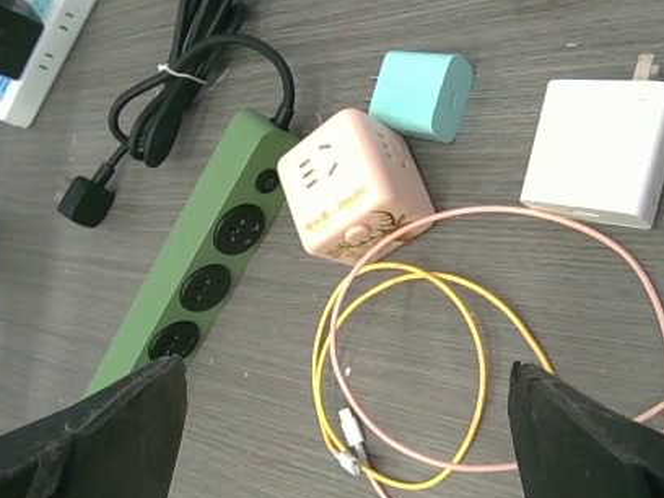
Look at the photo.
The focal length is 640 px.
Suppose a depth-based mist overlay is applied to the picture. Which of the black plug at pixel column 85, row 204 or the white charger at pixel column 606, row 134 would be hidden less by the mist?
the white charger
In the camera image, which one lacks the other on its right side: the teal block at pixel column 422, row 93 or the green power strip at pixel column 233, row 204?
the teal block
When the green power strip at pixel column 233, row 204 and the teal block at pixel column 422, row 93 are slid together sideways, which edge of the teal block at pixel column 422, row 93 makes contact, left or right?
left
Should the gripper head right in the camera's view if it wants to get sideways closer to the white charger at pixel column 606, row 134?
yes
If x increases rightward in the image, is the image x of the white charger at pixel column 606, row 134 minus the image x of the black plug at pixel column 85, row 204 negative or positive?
positive
